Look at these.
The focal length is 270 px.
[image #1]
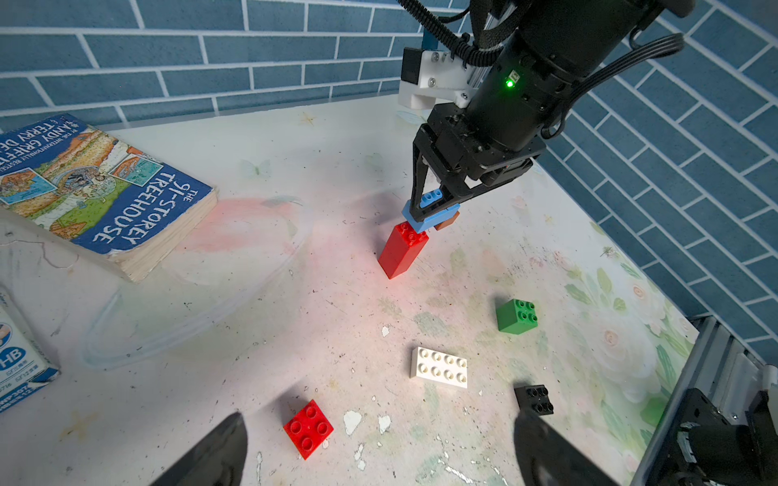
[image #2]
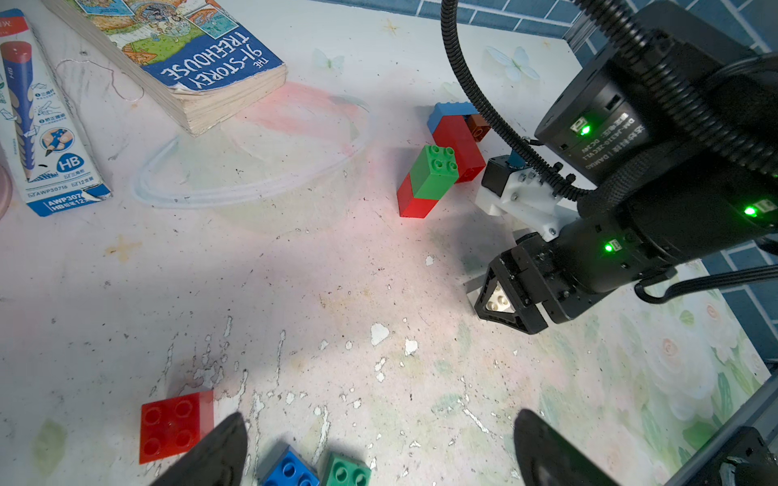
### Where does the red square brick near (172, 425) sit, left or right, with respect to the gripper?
Left

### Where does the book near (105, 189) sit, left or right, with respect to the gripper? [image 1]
Left

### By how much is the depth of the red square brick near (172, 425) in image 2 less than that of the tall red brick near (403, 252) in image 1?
15.5 centimetres

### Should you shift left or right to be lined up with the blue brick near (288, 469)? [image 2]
Left

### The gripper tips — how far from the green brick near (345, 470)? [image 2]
15.0 centimetres

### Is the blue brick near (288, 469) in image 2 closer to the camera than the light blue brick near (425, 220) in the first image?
Yes

